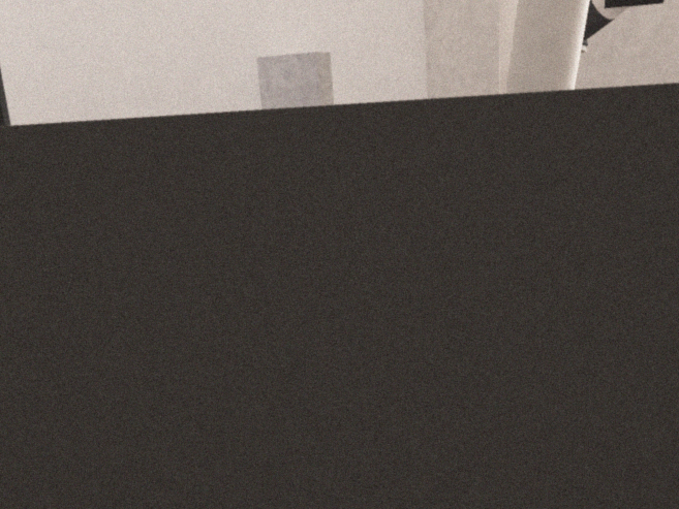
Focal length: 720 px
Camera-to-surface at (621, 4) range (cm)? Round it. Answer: 130
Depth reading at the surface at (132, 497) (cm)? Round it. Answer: 68
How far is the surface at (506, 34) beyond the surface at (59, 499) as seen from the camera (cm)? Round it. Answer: 41
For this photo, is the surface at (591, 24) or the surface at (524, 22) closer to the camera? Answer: surface at (524, 22)
